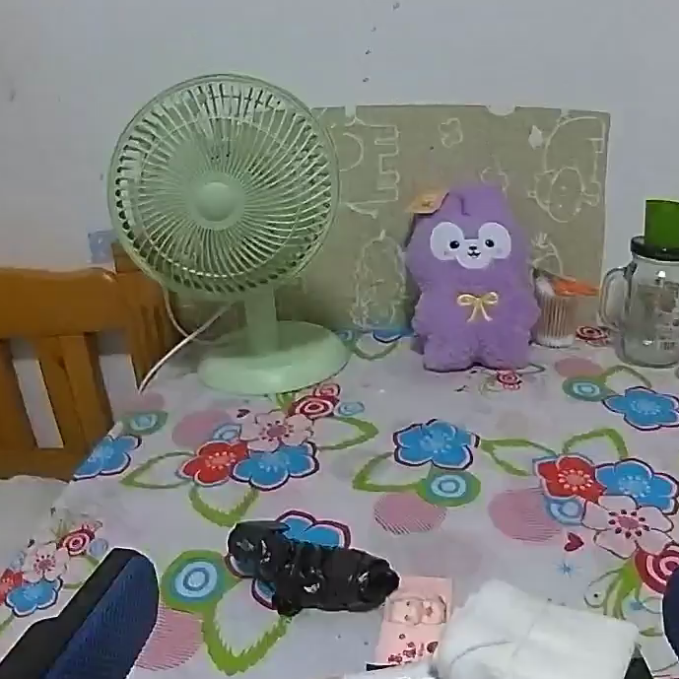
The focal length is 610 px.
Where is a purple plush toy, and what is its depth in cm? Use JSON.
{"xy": [476, 311], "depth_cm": 64.0}
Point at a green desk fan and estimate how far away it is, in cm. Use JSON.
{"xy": [224, 165], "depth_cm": 48.2}
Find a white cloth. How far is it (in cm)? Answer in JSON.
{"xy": [509, 645], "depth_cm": 25.7}
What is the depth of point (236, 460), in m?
0.505
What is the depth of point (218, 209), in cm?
49.2
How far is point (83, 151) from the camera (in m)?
0.675
